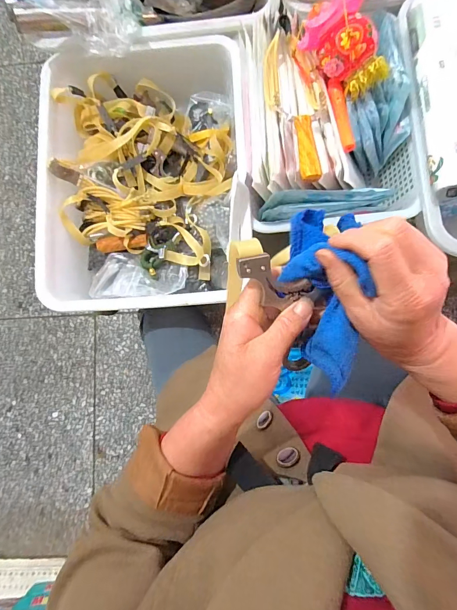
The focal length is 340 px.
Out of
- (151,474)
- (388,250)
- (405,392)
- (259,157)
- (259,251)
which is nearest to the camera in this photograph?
(388,250)

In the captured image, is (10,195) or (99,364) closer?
(99,364)

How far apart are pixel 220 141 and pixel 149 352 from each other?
434 millimetres

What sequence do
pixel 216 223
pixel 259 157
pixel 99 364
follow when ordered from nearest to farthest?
pixel 259 157, pixel 216 223, pixel 99 364

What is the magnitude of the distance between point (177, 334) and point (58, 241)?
0.862ft

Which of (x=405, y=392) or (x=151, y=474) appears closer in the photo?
(x=151, y=474)

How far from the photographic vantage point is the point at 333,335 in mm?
277

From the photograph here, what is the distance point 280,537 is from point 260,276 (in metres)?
0.177

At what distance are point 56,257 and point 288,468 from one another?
492 millimetres

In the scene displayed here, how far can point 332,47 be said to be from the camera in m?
0.480

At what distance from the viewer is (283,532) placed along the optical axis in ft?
0.739

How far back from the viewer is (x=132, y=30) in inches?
21.99

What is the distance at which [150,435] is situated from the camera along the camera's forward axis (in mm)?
332

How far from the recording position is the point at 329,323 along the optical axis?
28.0 centimetres

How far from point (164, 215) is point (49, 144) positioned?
23.0cm

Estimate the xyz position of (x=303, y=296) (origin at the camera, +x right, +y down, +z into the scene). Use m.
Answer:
(0.063, -0.008, 0.285)

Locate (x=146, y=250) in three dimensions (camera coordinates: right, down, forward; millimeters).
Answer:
(-148, -100, 624)

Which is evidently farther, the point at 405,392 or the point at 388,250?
the point at 405,392

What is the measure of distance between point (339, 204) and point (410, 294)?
0.358 m

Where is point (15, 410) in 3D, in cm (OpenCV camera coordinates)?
(-67.1, 33.0, 111.3)

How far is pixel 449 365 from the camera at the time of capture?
0.268 meters

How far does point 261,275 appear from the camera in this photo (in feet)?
0.888

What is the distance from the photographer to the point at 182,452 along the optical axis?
0.966ft
